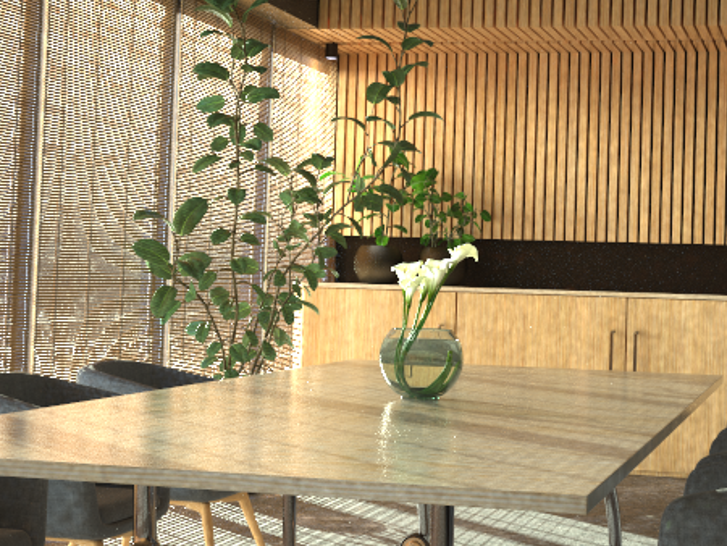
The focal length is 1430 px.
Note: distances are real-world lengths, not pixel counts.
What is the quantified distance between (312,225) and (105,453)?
6.49 meters

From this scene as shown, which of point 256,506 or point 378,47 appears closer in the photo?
point 256,506

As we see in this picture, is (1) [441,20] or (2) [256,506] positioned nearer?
(2) [256,506]

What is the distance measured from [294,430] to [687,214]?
23.0 feet

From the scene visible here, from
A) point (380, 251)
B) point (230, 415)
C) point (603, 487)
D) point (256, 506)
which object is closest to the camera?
point (603, 487)

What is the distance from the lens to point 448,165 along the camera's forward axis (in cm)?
1098

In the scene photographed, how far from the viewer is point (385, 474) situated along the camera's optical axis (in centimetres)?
312

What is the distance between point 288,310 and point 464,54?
3187 mm

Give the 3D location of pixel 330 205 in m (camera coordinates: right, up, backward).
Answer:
(-0.25, 0.52, -11.22)

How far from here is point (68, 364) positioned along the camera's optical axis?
7.54 m

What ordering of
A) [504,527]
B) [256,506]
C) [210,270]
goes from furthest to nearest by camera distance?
[210,270] > [256,506] > [504,527]

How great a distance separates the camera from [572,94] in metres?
10.7

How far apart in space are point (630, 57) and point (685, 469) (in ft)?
10.1

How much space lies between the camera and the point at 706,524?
3491 millimetres

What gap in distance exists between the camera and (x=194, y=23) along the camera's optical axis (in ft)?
28.9

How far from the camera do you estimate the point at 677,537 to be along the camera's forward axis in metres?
3.51

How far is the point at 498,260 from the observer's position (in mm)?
11059

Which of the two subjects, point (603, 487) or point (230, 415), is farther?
point (230, 415)

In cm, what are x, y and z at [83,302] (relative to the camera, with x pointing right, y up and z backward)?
(-145, -15, -766)

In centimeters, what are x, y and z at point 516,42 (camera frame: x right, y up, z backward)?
(112, 169, -1044)

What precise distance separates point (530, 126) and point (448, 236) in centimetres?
105

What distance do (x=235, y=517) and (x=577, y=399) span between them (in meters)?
3.36

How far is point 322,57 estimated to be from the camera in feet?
35.9
